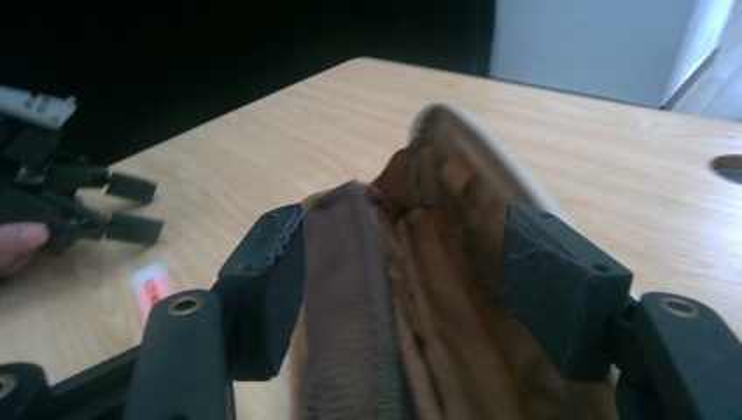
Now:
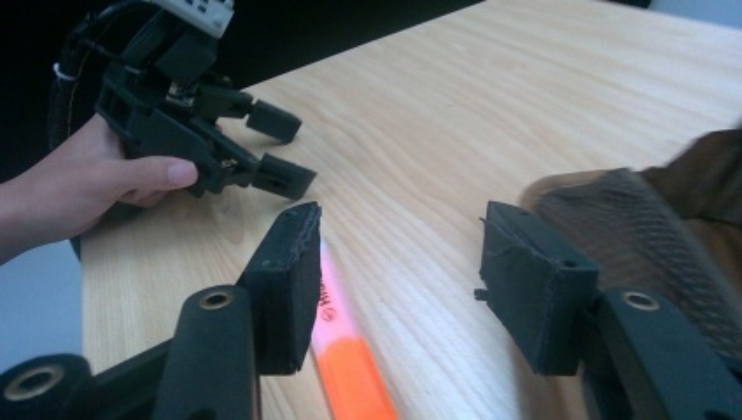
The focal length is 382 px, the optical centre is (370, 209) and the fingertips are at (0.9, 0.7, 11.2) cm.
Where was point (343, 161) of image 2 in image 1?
[192, 210]
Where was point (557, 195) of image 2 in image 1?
[316, 205]
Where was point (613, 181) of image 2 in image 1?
[343, 190]
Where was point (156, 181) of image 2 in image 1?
[9, 244]
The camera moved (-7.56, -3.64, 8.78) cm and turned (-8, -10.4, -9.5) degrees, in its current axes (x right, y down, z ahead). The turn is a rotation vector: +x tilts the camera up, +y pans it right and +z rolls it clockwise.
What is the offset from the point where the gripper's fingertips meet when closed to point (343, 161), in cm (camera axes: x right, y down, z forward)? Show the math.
In image 1: (192, 210)
Lens distortion: small
With the camera's turn undone = (192, 210) rotated by (8, 10.4, 9.5) degrees = (275, 136)
Parallax in x = 275 - 343 = -68 px
Pixels from centre = 275 - 370 = -95 px
Depth = (focal length · move right - pixels from centre · move ahead) / parallax = (382 · (-7.56) - (-95) · 8.78) / (-68) = (-2887.92 - (-834.1)) / (-68) = -2053.82 / (-68) = 30.2 cm
Right of the camera = (x - centre x) · depth / focal length = (343 - 370) · 30.2 / 382 = -2.1 cm
Down from the camera = (y - centre y) · depth / focal length = (161 - 209) · 30.2 / 382 = -3.8 cm
Offset = (right, down, depth) - fingertips = (-2.1, -3.8, 30.2) - (0.9, 0.7, 11.2) = (-3.0, -4.5, 19.0) cm
Is that point where the fingertips would close? no
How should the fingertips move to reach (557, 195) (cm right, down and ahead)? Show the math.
In image 1: (316, 205)
Lens distortion: small
With the camera's turn undone = (316, 205) rotated by (8, 10.4, 9.5) degrees = (391, 148)
Parallax in x = 391 - 557 = -166 px
Pixels from centre = 391 - 370 = 21 px
Depth = (focal length · move right - pixels from centre · move ahead) / parallax = (382 · (-7.56) - 21 · 8.78) / (-166) = (-2887.92 - 184.38) / (-166) = -3072.3 / (-166) = 18.5 cm
Right of the camera = (x - centre x) · depth / focal length = (557 - 370) · 18.5 / 382 = 9.1 cm
Down from the camera = (y - centre y) · depth / focal length = (195 - 209) · 18.5 / 382 = -0.7 cm
Offset = (right, down, depth) - fingertips = (9.1, -0.7, 18.5) - (0.9, 0.7, 11.2) = (8.2, -1.4, 7.3) cm
Is that point where the fingertips would close? no
